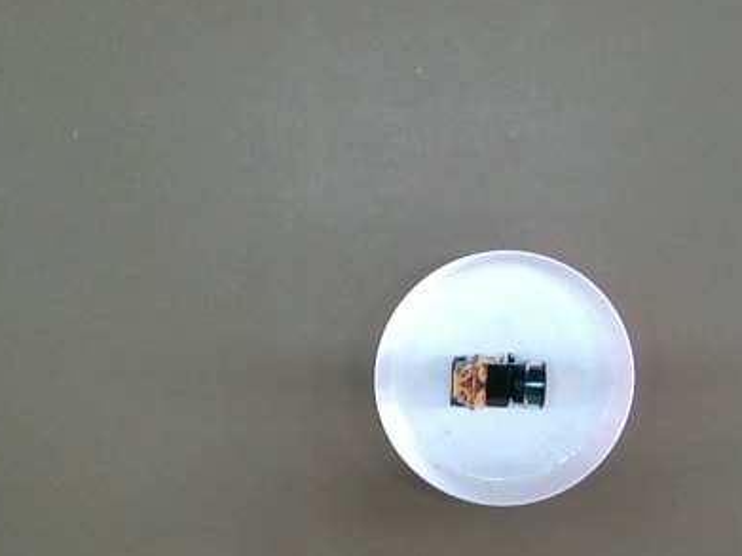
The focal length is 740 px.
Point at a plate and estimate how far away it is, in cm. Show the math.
Pixel: (490, 304)
Endpoints: (374, 378), (632, 378)
Size in the image = 632 - 374 = 258 px
Actual size ≈ 18.5 cm
Distance = focal length * actual size / size in the image = 740 * 18.5 / 258 = 53.1 cm
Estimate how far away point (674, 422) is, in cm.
54.5
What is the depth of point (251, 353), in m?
0.53
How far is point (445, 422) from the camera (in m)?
0.54
